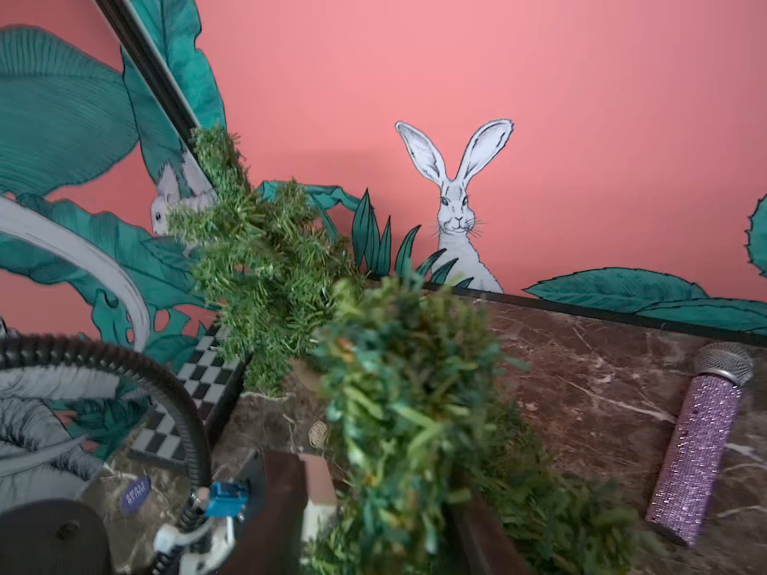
[INFO] the purple glitter microphone at (695, 449) maximum length (cm): 23.3
